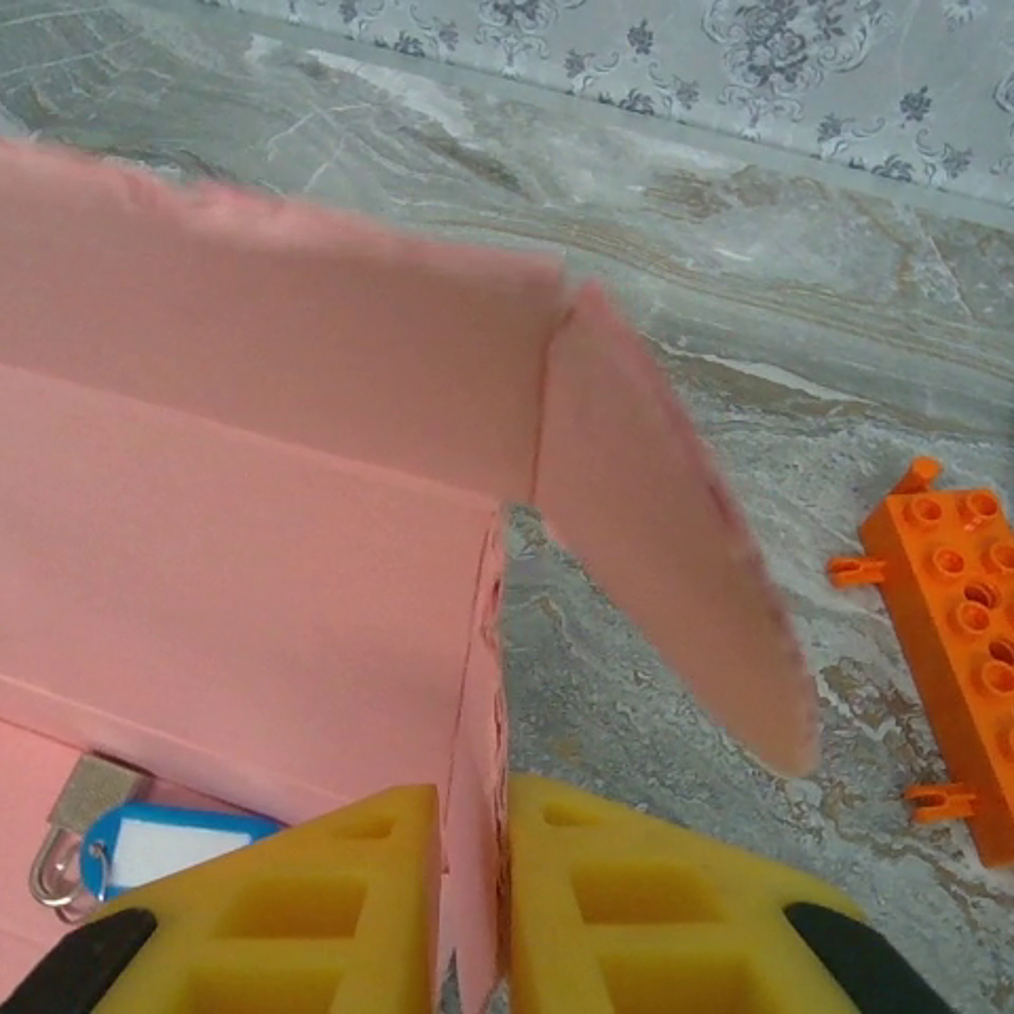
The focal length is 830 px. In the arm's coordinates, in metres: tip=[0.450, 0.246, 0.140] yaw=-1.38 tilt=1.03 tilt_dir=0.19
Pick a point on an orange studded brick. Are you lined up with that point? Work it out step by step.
Orange studded brick: pixel (1006, 677)
Going straight down, the gripper lands at: (466, 942)
Gap right in the picture ≈ 0.135 m
Gap up in the picture ≈ 0.053 m
Picture right, in the arm's axes = (cos(yaw), sin(yaw)) = (cos(-1.38), sin(-1.38)) = (0.190, -0.982)
Picture up, in the arm's axes = (-sin(yaw), cos(yaw)) = (0.982, 0.190)
Move = gap right × picture right + gap up × picture up = 0.135 × (0.190, -0.982) + 0.053 × (0.982, 0.190) = (0.078, -0.122) m
Goal = tip + move = (0.450, 0.246) + (0.078, -0.122) = (0.528, 0.124) m
Distance to move = √(0.078² + (-0.122)²) = 0.145 m
Lined up (within 0.02 m)? 0.145 ≥ 0.02, so no
